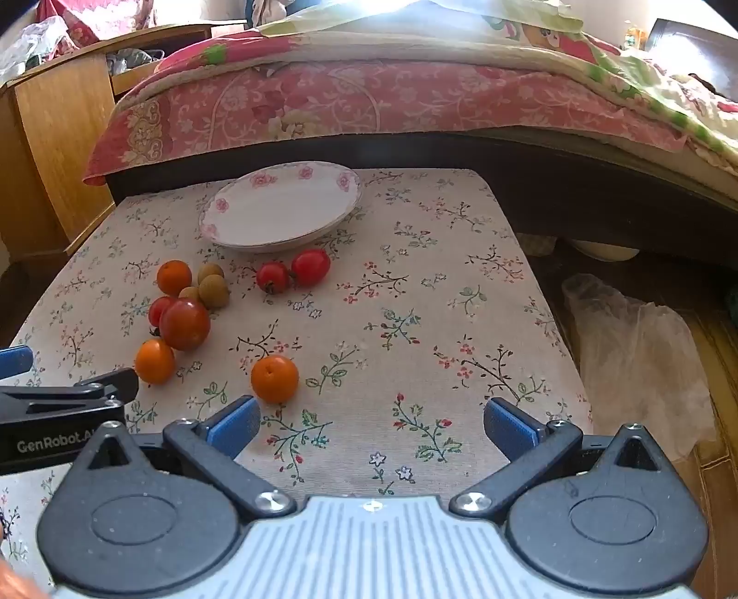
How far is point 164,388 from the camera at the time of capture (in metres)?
0.23

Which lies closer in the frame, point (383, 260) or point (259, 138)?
point (383, 260)

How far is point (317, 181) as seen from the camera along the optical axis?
39.8cm

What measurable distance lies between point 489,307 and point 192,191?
0.45m

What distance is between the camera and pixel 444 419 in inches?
8.27

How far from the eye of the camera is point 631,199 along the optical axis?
1.407 ft

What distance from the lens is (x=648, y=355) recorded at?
0.48 metres

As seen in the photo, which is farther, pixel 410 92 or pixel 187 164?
pixel 187 164

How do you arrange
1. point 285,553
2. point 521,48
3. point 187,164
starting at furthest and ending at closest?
point 187,164
point 521,48
point 285,553

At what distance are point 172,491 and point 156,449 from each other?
0.03 meters

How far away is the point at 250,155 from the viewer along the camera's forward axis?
433 millimetres

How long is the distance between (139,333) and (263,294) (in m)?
0.13

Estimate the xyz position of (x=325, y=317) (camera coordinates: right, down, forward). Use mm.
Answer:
(-36, -2, 274)

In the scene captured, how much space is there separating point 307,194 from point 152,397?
28.6cm

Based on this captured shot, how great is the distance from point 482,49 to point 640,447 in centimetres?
48.0

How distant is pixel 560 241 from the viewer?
2.299ft

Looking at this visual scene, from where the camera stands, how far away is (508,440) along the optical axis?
100mm

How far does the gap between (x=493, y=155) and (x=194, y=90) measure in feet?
1.48

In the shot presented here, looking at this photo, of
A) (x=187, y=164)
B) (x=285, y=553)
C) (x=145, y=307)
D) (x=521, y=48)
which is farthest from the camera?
(x=187, y=164)

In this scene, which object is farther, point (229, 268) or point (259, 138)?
point (259, 138)

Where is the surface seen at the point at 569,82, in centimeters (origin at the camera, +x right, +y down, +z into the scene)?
(28.3, -33.9, 34.1)

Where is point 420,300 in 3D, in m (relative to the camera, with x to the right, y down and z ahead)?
(0.041, -0.016, 0.279)

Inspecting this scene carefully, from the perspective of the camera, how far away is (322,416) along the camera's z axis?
21.7 centimetres
